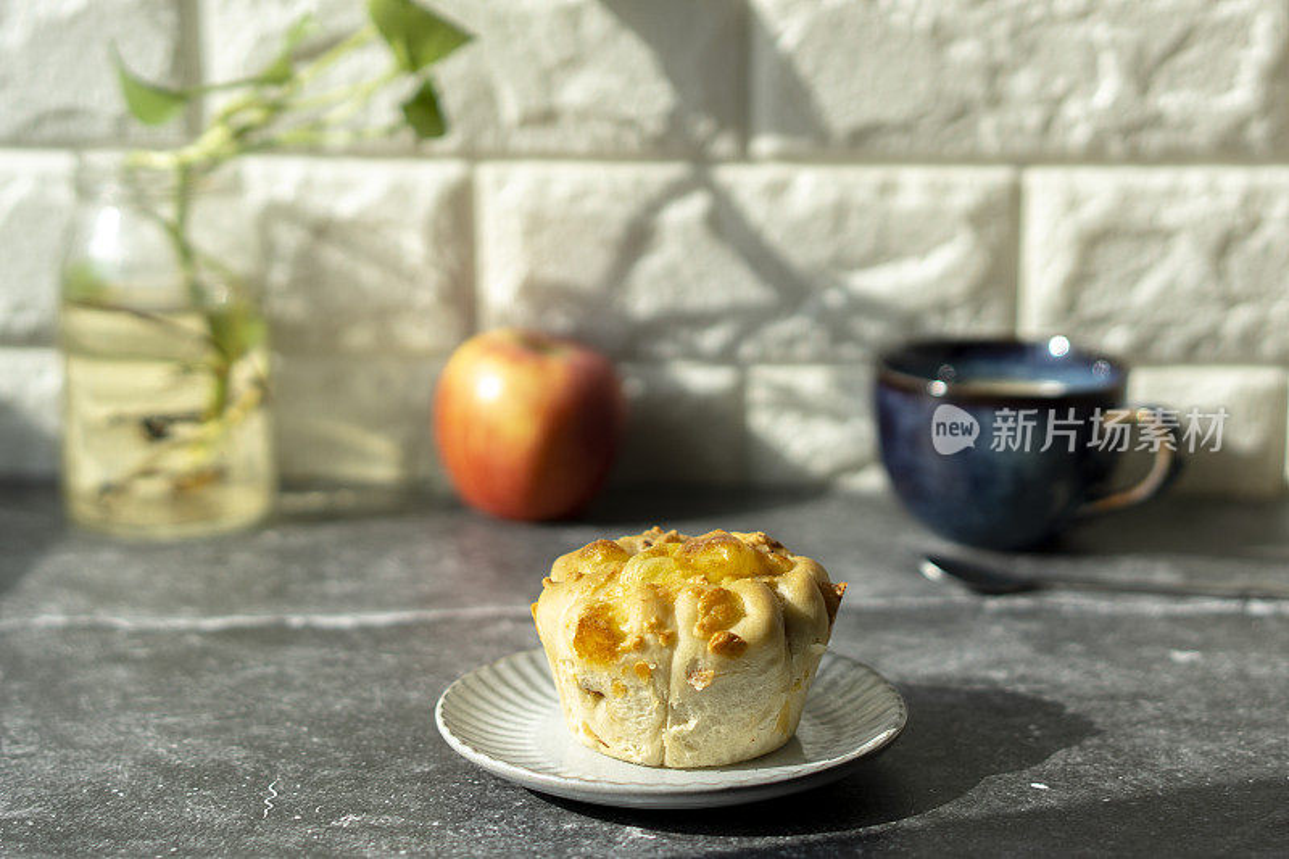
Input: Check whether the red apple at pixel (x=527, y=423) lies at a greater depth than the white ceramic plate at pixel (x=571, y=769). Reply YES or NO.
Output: YES
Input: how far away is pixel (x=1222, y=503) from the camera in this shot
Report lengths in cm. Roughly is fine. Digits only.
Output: 93
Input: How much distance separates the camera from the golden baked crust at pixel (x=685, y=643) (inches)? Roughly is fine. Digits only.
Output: 25
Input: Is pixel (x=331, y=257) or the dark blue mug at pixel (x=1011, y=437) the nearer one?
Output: dark blue mug at pixel (x=1011, y=437)
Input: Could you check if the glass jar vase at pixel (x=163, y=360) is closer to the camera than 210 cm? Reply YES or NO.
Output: YES
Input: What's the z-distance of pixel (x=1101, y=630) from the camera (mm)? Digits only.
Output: 772
